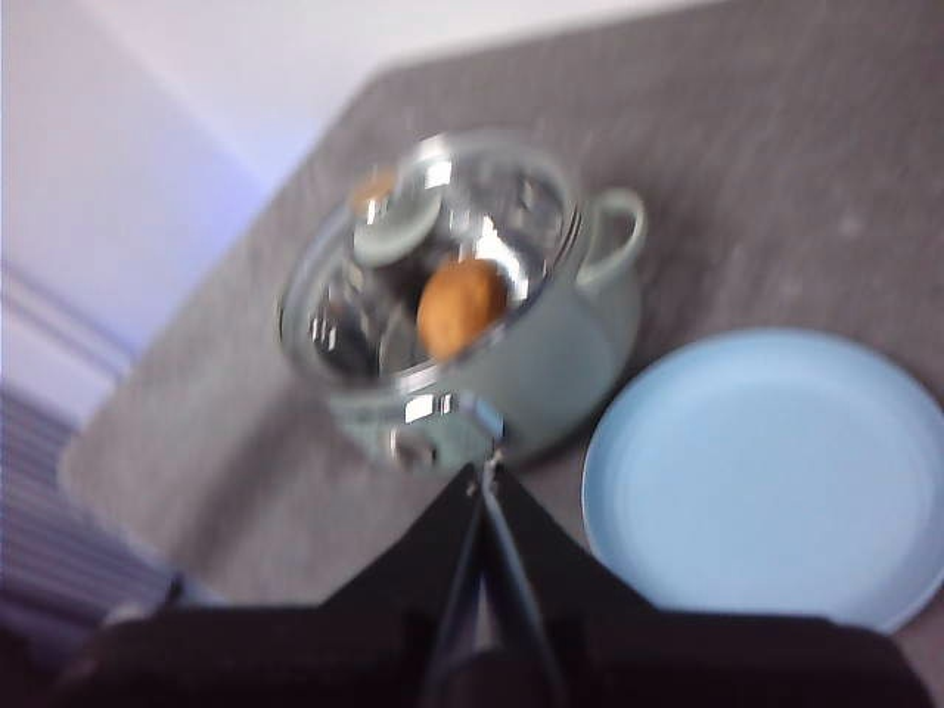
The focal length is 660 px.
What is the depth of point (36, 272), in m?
1.311
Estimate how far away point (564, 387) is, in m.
0.421
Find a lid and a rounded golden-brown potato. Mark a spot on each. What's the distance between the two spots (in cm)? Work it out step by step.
Lid: at (474, 195), depth ≈ 51.6 cm
Rounded golden-brown potato: at (463, 298), depth ≈ 46.6 cm
Gap across the image ≈ 8.5 cm
Depth gap = 51.6 - 46.6 = 5.0 cm
Total distance = √(gap across the image² + depth gap²) = √(8.5² + 5.0²) = 9.9 cm
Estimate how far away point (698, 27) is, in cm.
70.1
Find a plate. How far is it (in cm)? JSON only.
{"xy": [764, 471], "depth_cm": 39.5}
